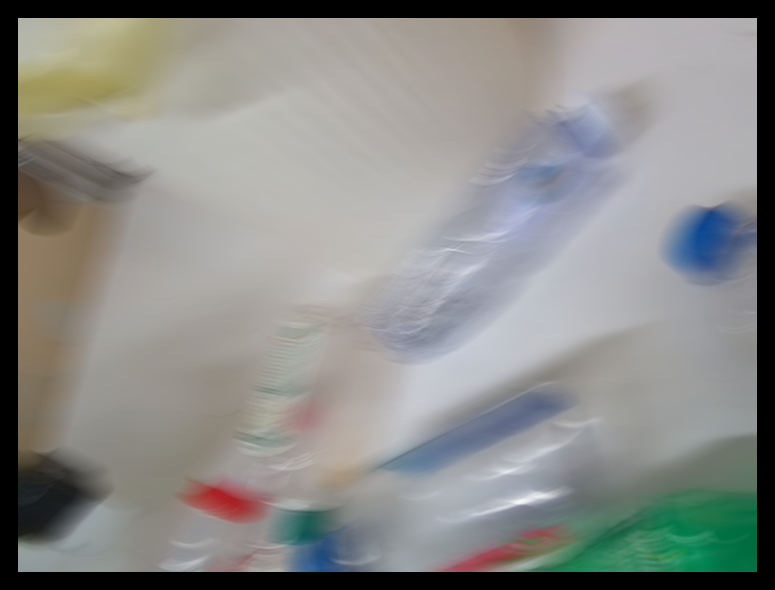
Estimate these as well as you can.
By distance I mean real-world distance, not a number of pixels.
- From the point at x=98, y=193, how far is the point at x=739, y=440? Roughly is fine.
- 0.86 meters
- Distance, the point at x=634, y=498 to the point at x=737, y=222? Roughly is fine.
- 0.13 meters
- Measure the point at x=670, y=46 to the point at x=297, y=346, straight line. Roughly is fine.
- 0.29 meters
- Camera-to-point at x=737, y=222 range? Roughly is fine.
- 0.21 meters
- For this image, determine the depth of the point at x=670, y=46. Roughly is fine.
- 0.31 meters
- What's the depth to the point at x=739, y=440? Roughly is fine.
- 0.21 meters
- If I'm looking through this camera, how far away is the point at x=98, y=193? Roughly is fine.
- 0.88 meters
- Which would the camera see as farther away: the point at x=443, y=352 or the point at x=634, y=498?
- the point at x=443, y=352
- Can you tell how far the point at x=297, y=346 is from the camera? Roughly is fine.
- 0.36 meters
